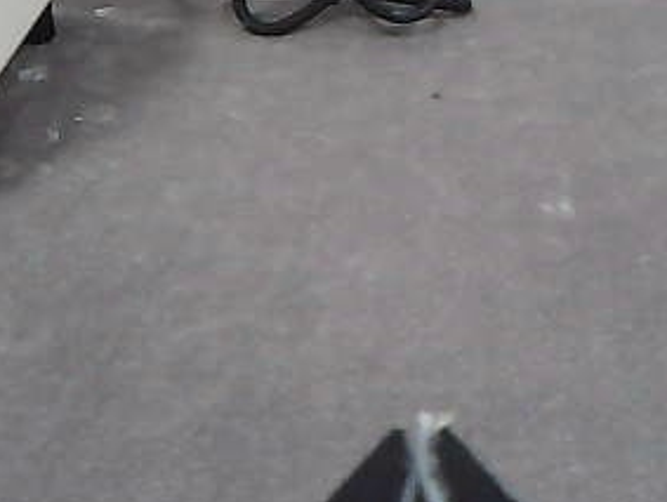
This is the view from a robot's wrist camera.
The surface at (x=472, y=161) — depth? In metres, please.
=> 0.445 metres
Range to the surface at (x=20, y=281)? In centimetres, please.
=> 36.7 centimetres
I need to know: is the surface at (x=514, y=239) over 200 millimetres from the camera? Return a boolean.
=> true
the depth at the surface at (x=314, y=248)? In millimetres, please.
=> 387 millimetres
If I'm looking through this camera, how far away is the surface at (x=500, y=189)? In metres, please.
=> 0.426 metres
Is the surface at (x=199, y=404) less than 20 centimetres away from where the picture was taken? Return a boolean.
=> false
